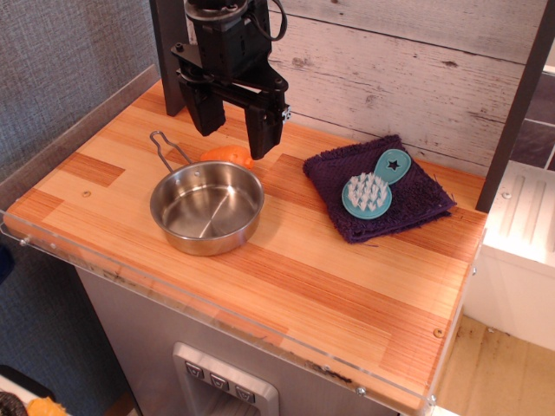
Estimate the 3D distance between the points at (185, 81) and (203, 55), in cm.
3.6
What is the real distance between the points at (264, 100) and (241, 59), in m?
0.032
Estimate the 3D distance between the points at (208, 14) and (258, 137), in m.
0.089
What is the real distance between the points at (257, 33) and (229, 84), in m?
0.044
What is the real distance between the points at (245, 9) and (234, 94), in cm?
6.1
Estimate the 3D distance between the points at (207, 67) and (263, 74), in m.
0.039
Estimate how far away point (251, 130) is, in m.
0.370
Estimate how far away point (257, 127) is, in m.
0.363
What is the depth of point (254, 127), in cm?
36.6
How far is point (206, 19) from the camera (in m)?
0.320
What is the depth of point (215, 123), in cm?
42.4
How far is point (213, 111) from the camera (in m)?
0.416
